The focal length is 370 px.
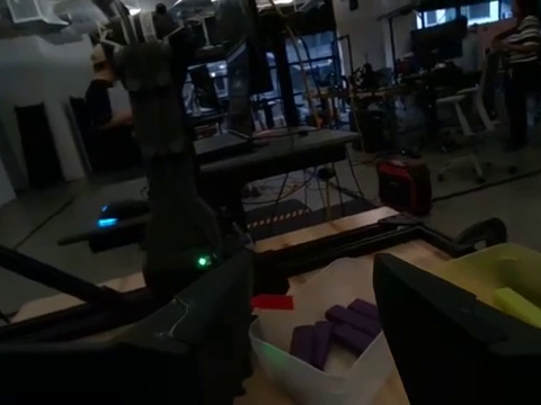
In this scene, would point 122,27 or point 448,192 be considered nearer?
point 122,27

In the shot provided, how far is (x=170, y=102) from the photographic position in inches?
12.70

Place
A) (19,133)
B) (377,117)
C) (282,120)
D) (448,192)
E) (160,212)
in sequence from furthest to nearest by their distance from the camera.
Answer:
(19,133) > (377,117) > (448,192) > (282,120) > (160,212)

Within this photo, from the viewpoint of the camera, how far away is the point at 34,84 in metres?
4.903

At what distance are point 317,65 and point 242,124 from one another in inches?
162.05

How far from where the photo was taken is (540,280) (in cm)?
40.8

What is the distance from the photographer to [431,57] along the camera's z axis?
3673 millimetres

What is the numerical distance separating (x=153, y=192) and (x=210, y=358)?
259 millimetres

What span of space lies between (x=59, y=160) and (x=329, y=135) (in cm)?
516.2

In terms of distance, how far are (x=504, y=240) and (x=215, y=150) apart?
67.5 centimetres

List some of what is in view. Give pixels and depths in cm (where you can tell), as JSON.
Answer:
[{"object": "clear bin", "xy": [313, 369]}, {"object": "yellow bin", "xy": [481, 270], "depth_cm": 44.2}]

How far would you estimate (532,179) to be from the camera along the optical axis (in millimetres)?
2995

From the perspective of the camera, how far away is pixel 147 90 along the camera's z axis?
321 millimetres

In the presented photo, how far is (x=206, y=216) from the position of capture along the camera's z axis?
308mm

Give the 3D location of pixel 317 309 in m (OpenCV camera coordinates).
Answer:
(0.061, 0.141, 0.476)

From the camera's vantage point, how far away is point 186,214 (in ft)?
1.001

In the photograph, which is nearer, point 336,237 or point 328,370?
point 328,370

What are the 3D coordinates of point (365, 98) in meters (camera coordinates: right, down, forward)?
(1.185, -1.296, 4.518)
